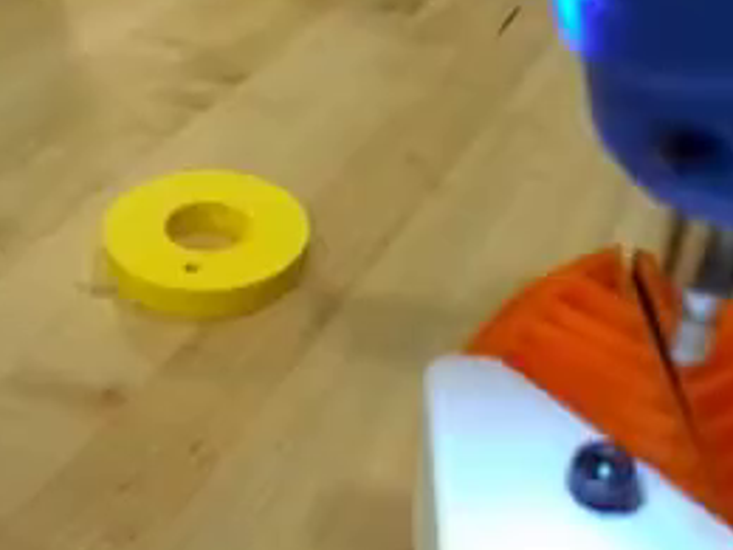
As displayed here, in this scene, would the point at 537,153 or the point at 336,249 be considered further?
the point at 537,153

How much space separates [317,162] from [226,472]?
0.206 m

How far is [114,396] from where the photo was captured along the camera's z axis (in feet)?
1.265

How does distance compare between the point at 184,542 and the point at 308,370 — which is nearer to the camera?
the point at 184,542

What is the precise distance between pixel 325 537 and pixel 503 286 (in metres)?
0.154

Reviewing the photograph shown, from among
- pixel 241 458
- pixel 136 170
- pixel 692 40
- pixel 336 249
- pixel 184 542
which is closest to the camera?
pixel 692 40

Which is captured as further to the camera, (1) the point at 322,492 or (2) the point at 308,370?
(2) the point at 308,370

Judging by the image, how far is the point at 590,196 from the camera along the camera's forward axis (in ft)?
1.673

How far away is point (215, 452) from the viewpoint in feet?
1.203

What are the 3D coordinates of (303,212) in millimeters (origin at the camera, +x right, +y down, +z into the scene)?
(-28, -28, 459)

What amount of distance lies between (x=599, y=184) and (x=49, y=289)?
271 mm

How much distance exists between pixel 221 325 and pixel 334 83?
21.8 cm

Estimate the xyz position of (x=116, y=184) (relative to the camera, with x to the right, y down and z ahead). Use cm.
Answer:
(-12.0, -4.4, 49.4)

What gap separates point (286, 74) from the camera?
23.39 inches

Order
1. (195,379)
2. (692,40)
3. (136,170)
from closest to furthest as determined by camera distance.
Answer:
1. (692,40)
2. (195,379)
3. (136,170)

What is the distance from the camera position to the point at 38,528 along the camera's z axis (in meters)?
0.338

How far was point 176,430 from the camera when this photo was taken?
37.4 centimetres

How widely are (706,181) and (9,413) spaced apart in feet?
1.107

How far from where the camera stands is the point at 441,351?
0.413 m

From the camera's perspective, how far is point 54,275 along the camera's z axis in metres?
0.438

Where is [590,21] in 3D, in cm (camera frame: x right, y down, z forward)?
(1.7, -1.9, 7.7)

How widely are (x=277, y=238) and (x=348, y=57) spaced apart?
0.685 ft

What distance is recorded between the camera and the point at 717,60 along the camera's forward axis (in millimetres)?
72
